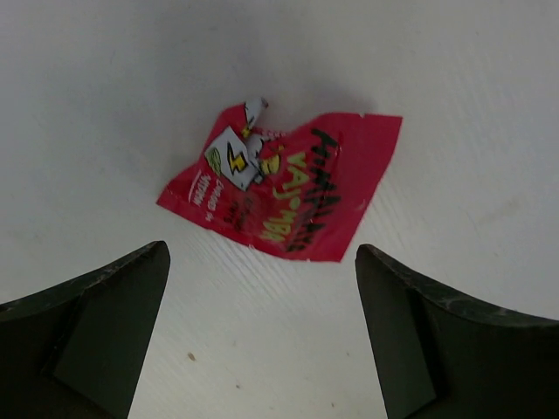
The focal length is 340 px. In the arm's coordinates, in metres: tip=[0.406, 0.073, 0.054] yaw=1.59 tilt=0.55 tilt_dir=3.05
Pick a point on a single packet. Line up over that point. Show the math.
Single packet: at (284, 187)
Spot straight below the gripper: (259, 234)
Offset right in the image ≈ 0.011 m
Offset up in the image ≈ 0.028 m
Image right, in the arm's axes = (cos(yaw), sin(yaw)) = (cos(1.59), sin(1.59)) = (-0.019, 1.000)
Image up, in the arm's axes = (-sin(yaw), cos(yaw)) = (-1.000, -0.019)
Move = offset right * image right + offset up * image up = 0.011 * (-0.019, 1.000) + 0.028 * (-1.000, -0.019) = (-0.028, 0.010) m
Goal = tip + move = (0.406, 0.073) + (-0.028, 0.010) = (0.378, 0.083) m
Distance to move = sqrt((-0.028)^2 + 0.010^2) = 0.030 m
Lined up to begin with (within 0.02 m)? 0.030 >= 0.02, so no
